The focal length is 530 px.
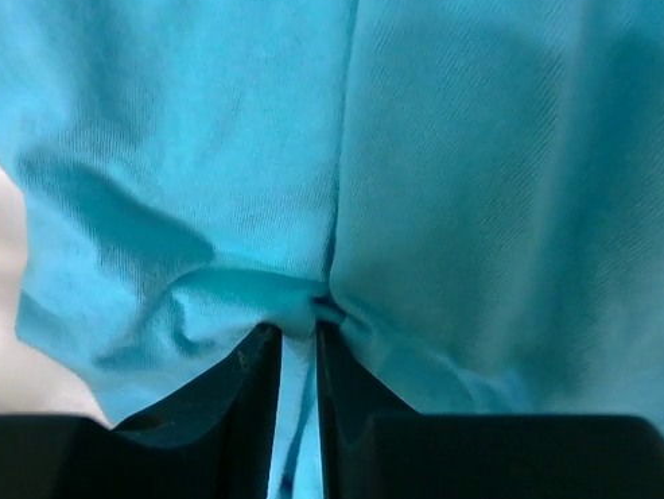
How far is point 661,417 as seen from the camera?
4.74 inches

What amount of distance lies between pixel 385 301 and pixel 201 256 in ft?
0.158

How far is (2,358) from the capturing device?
0.277m

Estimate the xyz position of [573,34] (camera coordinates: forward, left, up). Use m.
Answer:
(0.079, -0.036, 0.032)

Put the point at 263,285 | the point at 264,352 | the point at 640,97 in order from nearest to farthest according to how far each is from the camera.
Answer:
the point at 640,97 → the point at 264,352 → the point at 263,285

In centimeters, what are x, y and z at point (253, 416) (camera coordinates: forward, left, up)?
(9.2, 1.4, -2.9)

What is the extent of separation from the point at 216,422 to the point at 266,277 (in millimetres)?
62

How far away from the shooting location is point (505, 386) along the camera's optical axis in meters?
0.129

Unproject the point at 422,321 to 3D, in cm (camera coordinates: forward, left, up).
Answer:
(12.2, -2.1, -1.7)

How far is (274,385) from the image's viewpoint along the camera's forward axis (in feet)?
0.405

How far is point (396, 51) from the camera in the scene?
0.088 m

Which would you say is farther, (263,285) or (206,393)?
(263,285)

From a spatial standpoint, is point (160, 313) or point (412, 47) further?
point (160, 313)

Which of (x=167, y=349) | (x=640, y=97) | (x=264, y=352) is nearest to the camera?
(x=640, y=97)

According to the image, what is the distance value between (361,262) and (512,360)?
4.3cm

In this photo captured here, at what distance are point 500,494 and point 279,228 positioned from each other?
0.303ft

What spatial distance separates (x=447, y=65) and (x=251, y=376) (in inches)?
2.53

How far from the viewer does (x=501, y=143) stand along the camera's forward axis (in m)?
0.094

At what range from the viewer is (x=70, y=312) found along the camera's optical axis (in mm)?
159

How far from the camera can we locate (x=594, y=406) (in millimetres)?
123

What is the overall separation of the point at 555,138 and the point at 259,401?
70 millimetres

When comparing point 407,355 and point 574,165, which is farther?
point 407,355

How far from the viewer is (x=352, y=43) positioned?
0.091 meters
